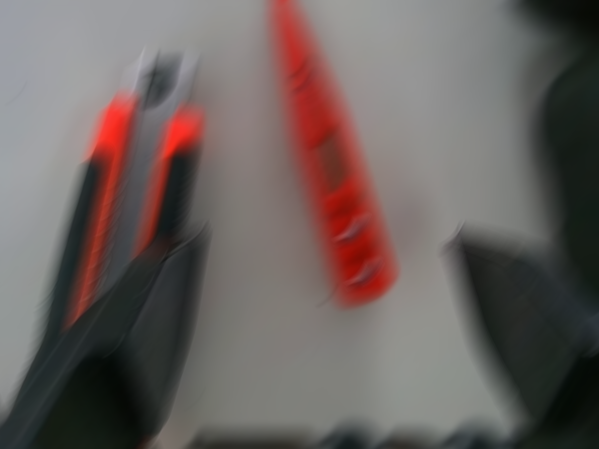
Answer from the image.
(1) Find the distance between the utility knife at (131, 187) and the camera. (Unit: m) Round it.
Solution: Approx. 0.12 meters
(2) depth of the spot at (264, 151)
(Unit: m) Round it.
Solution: Approx. 0.13 meters
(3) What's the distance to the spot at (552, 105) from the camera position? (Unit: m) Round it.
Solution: Approx. 0.13 meters
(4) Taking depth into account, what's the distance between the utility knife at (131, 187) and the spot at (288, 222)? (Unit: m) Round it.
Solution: Approx. 0.05 meters
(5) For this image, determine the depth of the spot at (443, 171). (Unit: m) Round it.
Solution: Approx. 0.13 meters
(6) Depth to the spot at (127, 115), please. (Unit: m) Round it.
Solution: Approx. 0.11 meters
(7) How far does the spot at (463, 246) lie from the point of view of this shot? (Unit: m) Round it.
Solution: Approx. 0.10 meters
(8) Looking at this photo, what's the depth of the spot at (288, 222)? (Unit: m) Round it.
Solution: Approx. 0.13 meters
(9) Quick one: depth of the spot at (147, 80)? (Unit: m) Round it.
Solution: Approx. 0.12 meters
